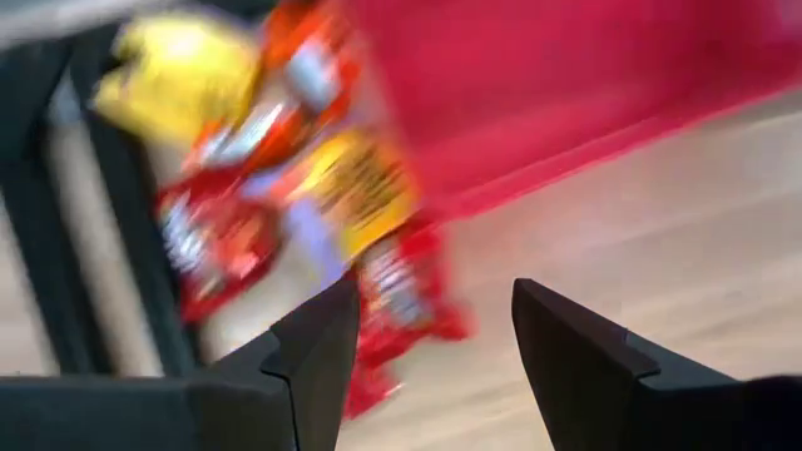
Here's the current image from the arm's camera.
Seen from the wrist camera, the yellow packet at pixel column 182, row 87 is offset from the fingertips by 12.2cm left.
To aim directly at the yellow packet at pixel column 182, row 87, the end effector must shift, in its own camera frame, up.
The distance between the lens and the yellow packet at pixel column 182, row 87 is 20.4cm.
